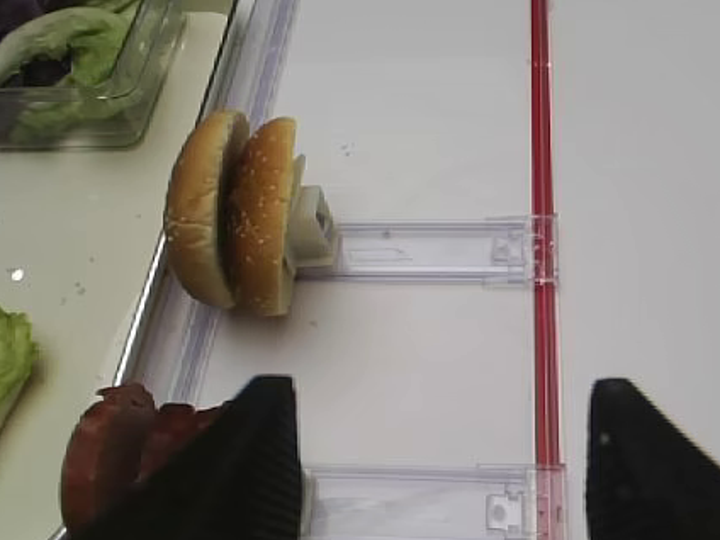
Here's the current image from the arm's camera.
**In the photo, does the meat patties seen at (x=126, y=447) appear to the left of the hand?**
yes

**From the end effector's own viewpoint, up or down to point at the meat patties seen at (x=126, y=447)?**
down

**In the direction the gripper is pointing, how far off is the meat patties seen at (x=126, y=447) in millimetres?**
152 millimeters

